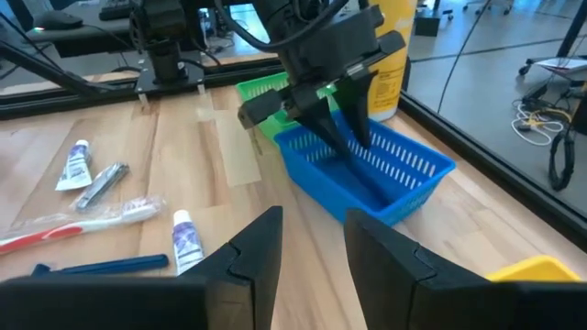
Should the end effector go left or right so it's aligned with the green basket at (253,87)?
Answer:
left
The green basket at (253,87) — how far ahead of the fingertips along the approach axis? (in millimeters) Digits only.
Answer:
377
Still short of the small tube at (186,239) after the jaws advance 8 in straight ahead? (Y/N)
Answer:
N
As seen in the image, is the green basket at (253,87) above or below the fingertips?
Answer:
above
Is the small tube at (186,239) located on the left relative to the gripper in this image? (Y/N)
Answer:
Y
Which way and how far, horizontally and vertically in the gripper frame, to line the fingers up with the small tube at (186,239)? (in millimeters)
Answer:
104 to the left / 99 down
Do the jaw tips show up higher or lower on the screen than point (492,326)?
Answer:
higher
